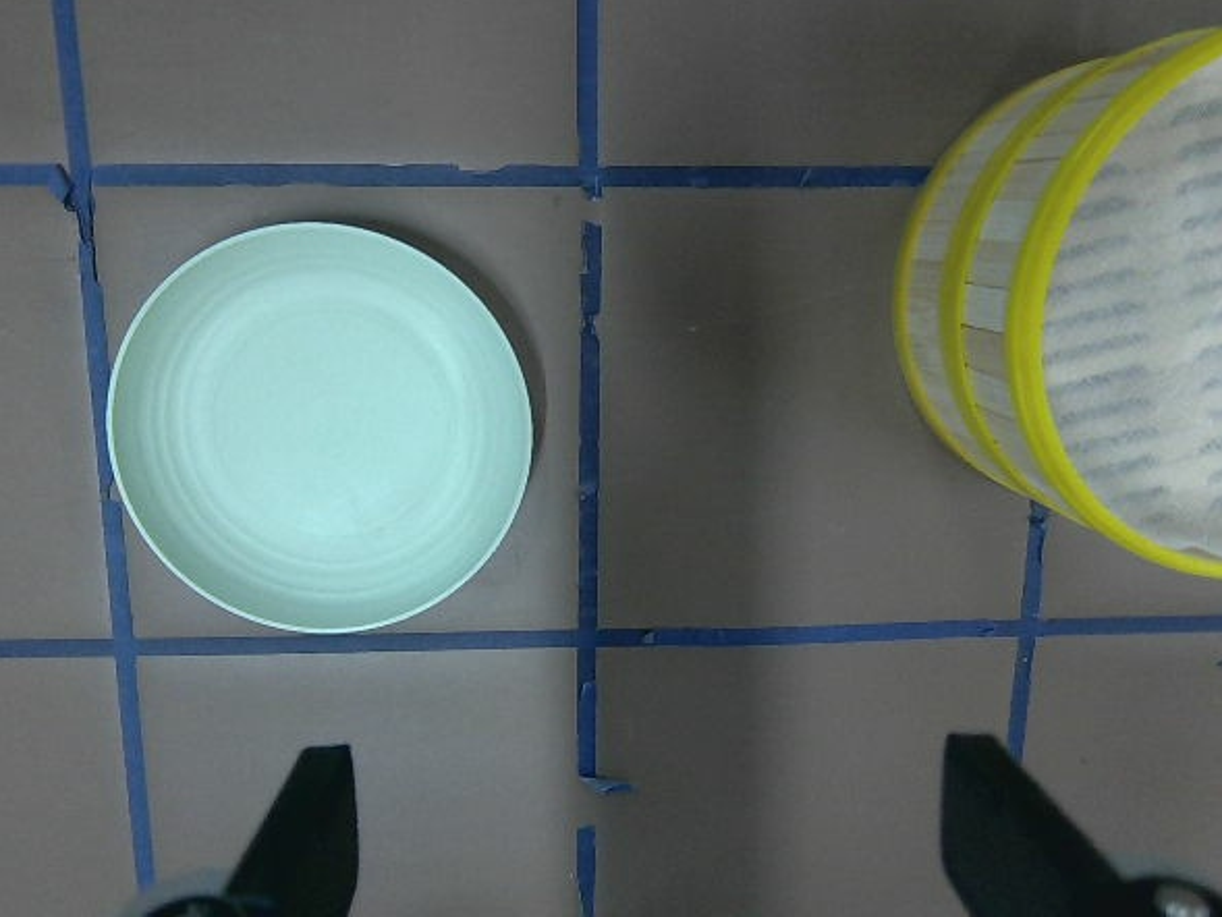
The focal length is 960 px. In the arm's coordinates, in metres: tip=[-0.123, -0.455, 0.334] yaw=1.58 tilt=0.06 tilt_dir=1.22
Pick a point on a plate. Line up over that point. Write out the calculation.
Plate: at (320, 403)
Going straight down, the gripper lands at: (560, 447)
Gap right in the picture: about -0.120 m
Gap up in the picture: about 0.027 m
Picture right, in the arm's axes = (cos(yaw), sin(yaw)) = (cos(1.58), sin(1.58)) = (-0.009, 1.000)
Picture up, in the arm's axes = (-sin(yaw), cos(yaw)) = (-1.000, -0.009)
Move = gap right * picture right + gap up * picture up = -0.120 * (-0.009, 1.000) + 0.027 * (-1.000, -0.009) = (-0.026, -0.120) m
Target = tip + move = (-0.123, -0.455) + (-0.026, -0.120) = (-0.149, -0.575) m
Length of the move = sqrt((-0.026)^2 + (-0.120)^2) = 0.123 m
Lined up to begin with (within 0.02 m)? 0.123 >= 0.02, so no
